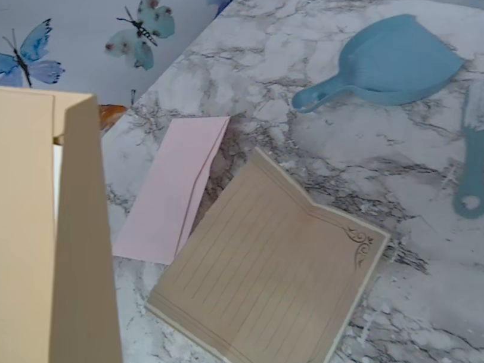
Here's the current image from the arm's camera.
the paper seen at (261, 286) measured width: 16.6 centimeters.
